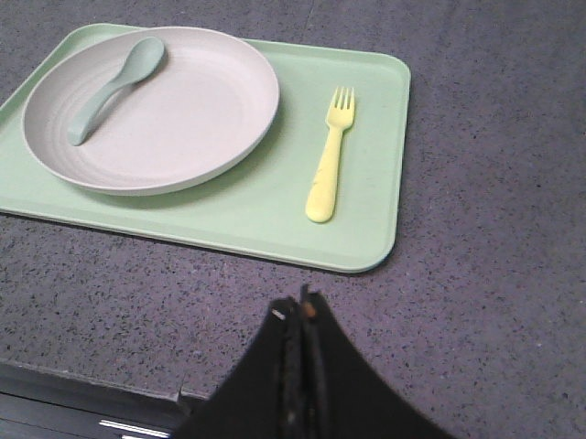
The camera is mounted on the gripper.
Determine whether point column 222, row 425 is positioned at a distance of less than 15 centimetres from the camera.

Yes.

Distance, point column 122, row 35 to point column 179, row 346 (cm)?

33.4 centimetres.

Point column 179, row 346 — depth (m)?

0.298 metres.

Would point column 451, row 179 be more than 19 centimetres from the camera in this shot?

Yes.

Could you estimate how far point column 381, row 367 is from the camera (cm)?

28.6 centimetres.

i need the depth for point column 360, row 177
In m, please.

0.381 metres.

